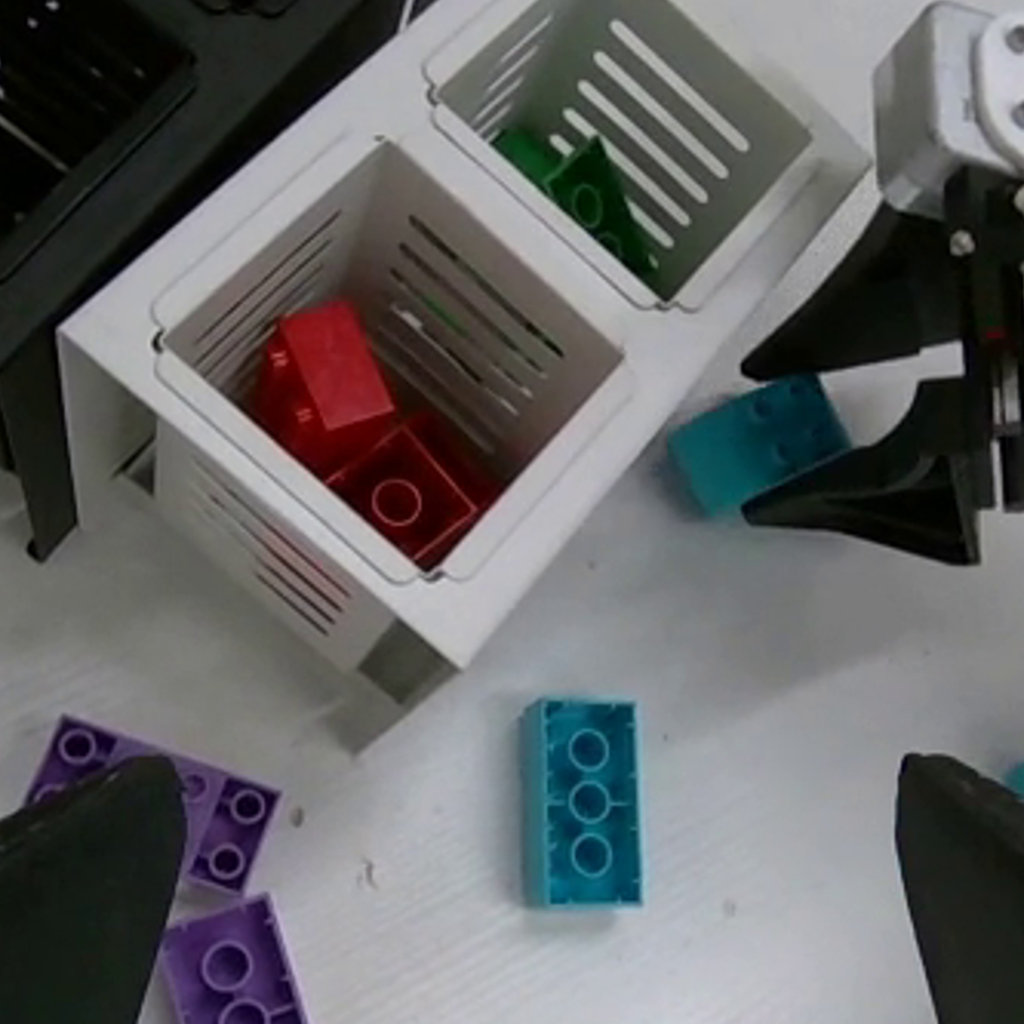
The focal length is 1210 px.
Q1. Does the small teal brick near (579, 748) come in wider than 2 cm? Write 1 for yes and 0 for no.
A1. 1

Q2. Determine whether the white container near (502, 324) is down or up from the small teal brick near (579, 748) in the image.
A2. up

